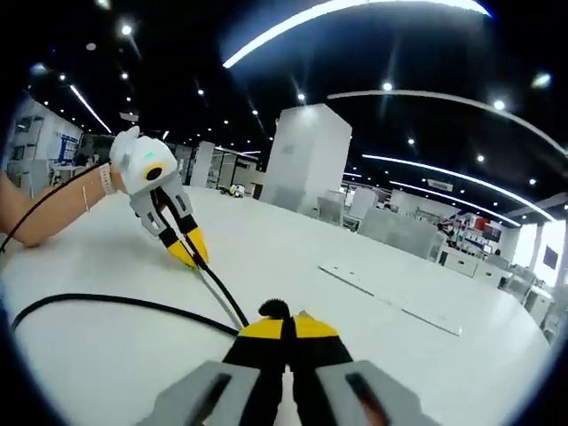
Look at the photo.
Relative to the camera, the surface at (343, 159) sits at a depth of 331cm.
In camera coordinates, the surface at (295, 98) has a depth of 307cm.
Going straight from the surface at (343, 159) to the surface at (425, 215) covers 325cm.
